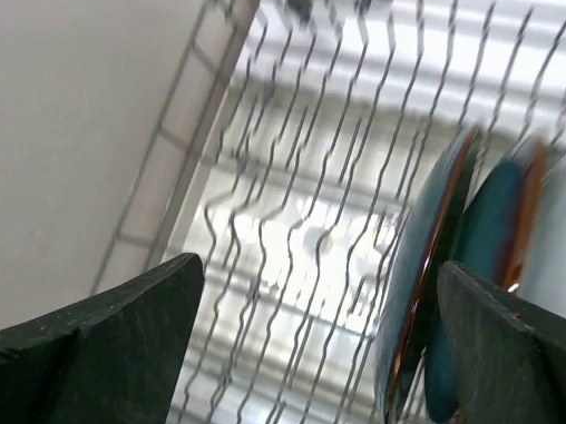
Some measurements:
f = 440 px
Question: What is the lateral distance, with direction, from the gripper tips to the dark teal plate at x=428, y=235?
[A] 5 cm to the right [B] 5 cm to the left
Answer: A

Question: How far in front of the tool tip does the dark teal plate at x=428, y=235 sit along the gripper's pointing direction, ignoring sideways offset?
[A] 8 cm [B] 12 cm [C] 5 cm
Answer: C

